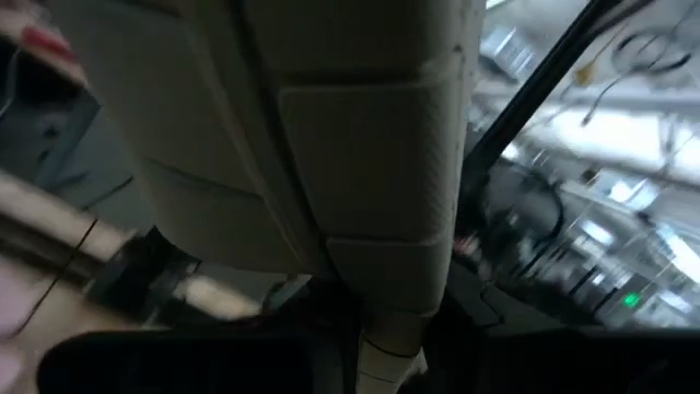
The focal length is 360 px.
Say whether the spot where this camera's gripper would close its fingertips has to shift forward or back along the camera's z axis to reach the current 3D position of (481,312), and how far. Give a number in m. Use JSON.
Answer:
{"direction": "back", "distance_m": 0.046}

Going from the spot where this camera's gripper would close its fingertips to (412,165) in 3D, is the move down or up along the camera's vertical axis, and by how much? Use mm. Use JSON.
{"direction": "up", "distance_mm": 25}

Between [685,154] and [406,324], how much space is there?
13.502 ft

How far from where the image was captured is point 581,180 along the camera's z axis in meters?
4.283

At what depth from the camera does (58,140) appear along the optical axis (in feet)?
7.169

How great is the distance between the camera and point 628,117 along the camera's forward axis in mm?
3163

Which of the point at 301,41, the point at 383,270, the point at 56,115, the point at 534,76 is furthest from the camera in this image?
the point at 56,115

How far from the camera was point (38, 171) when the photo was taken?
7.130 ft

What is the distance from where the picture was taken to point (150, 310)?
601 mm

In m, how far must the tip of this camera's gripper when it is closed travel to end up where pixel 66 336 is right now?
0.595

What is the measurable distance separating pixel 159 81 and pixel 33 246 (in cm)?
71.2

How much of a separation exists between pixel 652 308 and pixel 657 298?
4.84 inches

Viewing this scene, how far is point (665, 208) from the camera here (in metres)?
3.623

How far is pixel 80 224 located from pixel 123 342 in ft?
2.742

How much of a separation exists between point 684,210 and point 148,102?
4.754 m

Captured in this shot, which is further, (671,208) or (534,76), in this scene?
(671,208)

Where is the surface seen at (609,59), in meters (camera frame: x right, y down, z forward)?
(2.120, -1.158, 2.886)

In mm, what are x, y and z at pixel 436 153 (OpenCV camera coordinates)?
(13, -7, 55)

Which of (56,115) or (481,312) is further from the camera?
(56,115)

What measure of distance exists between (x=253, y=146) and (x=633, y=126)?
13.514ft

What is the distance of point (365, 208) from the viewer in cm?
6.3

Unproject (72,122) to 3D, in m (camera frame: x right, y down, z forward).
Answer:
(-1.708, -0.477, 2.139)

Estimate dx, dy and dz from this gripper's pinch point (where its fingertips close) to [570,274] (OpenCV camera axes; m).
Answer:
(2.738, 0.913, 4.321)

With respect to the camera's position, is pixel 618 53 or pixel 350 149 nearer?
pixel 350 149

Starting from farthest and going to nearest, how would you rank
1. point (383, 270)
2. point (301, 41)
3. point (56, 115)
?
1. point (56, 115)
2. point (383, 270)
3. point (301, 41)

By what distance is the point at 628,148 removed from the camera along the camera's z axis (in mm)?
3444

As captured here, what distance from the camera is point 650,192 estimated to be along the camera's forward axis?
3647 mm
